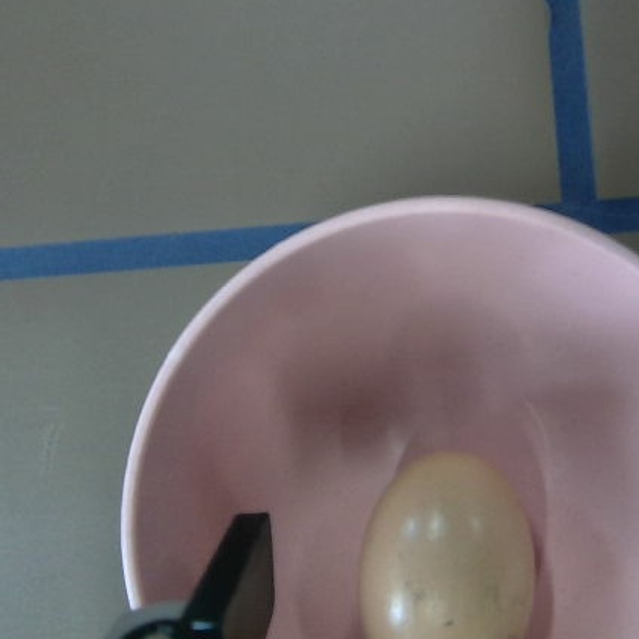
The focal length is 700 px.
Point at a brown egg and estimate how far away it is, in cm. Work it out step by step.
Pixel: (449, 556)
Opposite edges: (364, 546), (532, 546)
Size in pixels = 532 - 364 = 168 px
Actual size ≈ 4.2 cm
Depth = focal length × actual size / size in pixels = 700 × 4.2 / 168 = 17.5 cm
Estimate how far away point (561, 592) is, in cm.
17.9
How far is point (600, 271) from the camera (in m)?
0.15
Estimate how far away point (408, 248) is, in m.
0.16
